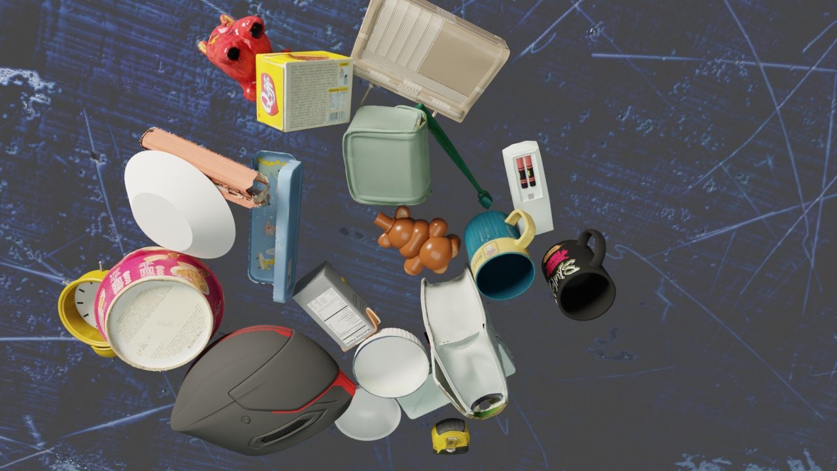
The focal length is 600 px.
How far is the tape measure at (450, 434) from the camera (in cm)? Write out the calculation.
Endpoints: (431, 436), (470, 436)
True size ≈ 6.7 cm
Size in the image = 470 − 431 = 39 px
Depth = focal length × true size ÷ size in the image = 600 × 6.7 ÷ 39 = 103.1 cm
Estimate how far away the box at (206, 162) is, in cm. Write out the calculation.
Endpoints: (140, 139), (268, 197)
True size ≈ 18.4 cm
Size in the image = √((268 − 140)² + (197 − 139)²) = 141 px
Depth = focal length × true size ÷ size in the image = 600 × 18.4 ÷ 141 = 78.3 cm
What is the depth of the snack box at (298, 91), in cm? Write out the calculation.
Endpoints: (256, 91), (351, 91)
True size ≈ 11.8 cm
Size in the image = 351 − 256 = 95 px
Depth = focal length × true size ÷ size in the image = 600 × 11.8 ÷ 95 = 74.5 cm
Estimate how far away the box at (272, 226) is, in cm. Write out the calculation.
Endpoints: (277, 152), (273, 300)
True size ≈ 20.8 cm
Size in the image = √((277 − 273)² + (300 − 152)²) = 148 px
Depth = focal length × true size ÷ size in the image = 600 × 20.8 ÷ 148 = 84.3 cm
